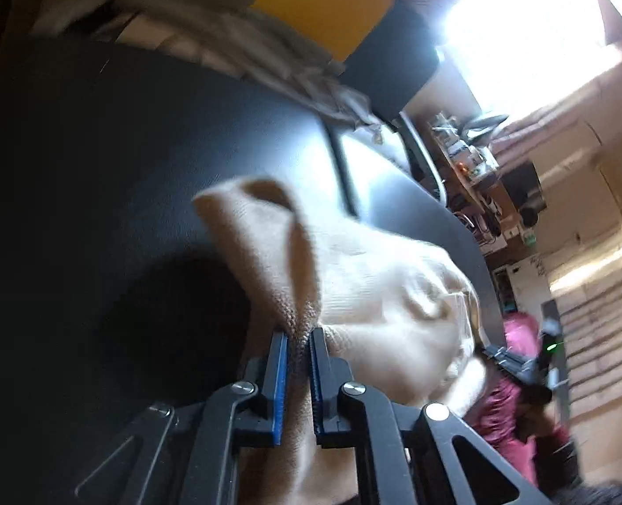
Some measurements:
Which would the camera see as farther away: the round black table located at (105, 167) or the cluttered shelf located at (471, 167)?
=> cluttered shelf
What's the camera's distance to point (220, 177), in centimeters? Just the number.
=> 24
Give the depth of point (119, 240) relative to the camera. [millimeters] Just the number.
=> 160
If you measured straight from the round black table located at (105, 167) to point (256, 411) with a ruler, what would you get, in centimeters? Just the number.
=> 22
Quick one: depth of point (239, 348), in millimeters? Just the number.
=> 191
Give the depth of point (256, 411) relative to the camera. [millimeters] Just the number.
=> 73
